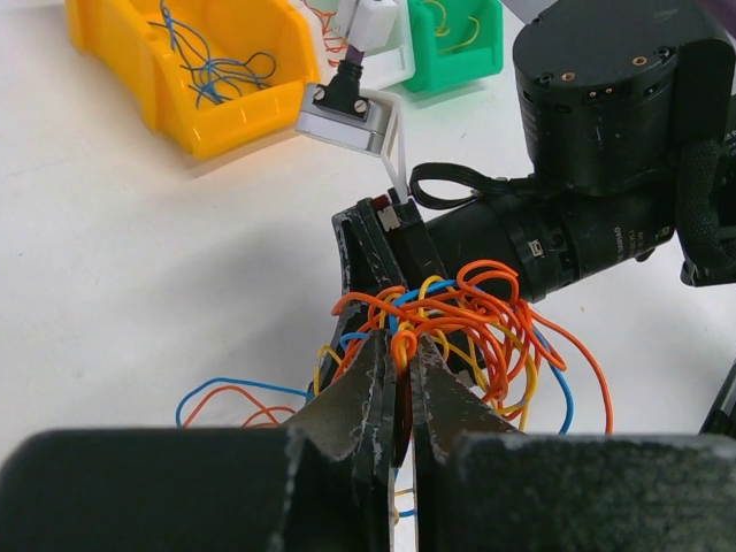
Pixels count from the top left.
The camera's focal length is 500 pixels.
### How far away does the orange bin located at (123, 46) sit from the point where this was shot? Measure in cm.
34.6 centimeters

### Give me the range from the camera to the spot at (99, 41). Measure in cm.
37.3 centimeters

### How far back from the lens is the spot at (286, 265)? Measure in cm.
35.2 centimeters

